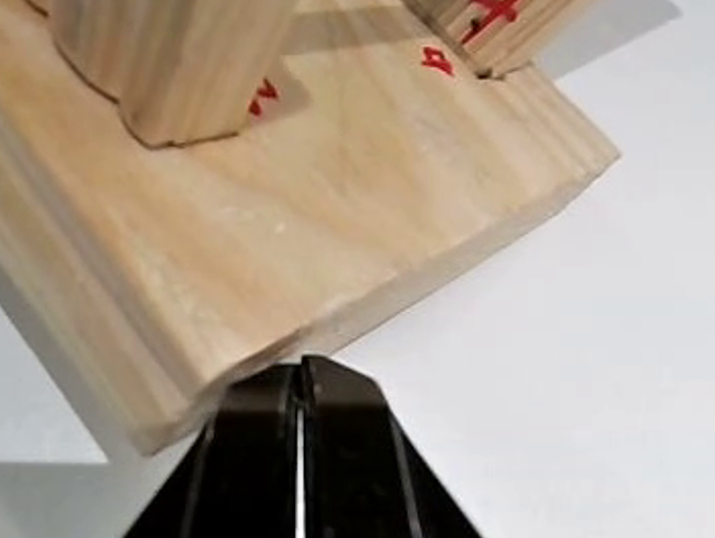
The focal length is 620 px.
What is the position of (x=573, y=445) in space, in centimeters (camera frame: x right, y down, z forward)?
(5.0, 4.1, 14.6)

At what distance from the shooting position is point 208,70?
9.5 cm

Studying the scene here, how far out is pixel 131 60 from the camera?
9.4 centimetres

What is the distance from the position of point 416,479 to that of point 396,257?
52 millimetres

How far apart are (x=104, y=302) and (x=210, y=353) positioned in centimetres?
2.2

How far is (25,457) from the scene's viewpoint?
0.114 metres

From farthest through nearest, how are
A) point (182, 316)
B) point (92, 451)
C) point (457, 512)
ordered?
point (92, 451) > point (182, 316) > point (457, 512)

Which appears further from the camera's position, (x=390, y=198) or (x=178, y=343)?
(x=390, y=198)

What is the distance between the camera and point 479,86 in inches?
6.14

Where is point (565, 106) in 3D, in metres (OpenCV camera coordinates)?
(0.052, -0.040, 0.168)

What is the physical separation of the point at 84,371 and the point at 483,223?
85mm

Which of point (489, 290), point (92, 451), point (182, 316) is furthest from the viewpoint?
point (489, 290)

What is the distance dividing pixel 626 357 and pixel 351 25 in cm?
10.5

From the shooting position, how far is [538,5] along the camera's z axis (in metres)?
0.152

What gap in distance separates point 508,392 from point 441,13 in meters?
0.092

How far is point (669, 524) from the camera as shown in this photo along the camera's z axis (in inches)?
5.59

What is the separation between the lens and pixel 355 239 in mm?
112

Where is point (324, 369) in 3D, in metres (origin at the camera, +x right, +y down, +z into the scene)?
(-0.005, 0.015, 0.092)

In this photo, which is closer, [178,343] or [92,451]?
[178,343]

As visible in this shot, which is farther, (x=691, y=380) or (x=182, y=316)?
(x=691, y=380)

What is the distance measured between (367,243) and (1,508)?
0.086 m

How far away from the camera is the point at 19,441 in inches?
4.52

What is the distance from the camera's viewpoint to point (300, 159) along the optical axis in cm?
11.6
